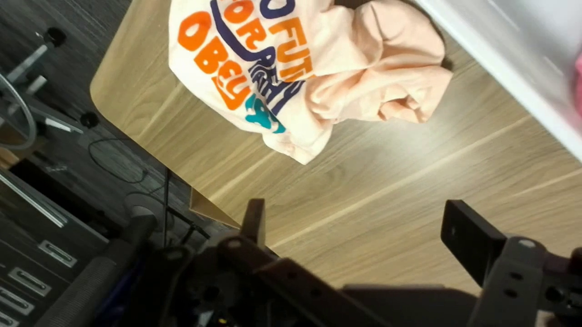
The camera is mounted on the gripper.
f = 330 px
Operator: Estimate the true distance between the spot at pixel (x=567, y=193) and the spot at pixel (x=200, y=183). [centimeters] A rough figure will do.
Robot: Somewhere around 57 cm.
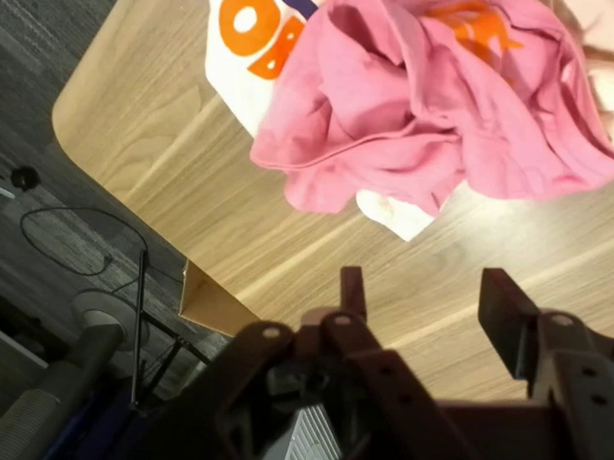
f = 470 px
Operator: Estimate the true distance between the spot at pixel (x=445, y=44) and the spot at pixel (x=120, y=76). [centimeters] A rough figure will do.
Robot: Somewhere around 31 cm.
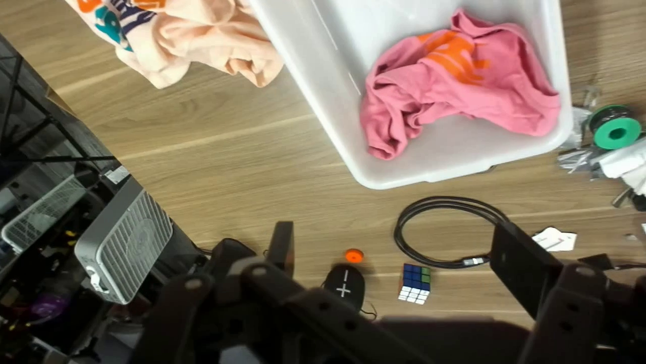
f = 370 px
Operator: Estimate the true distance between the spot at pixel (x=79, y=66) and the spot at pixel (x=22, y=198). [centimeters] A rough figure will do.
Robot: Somewhere around 256 cm.
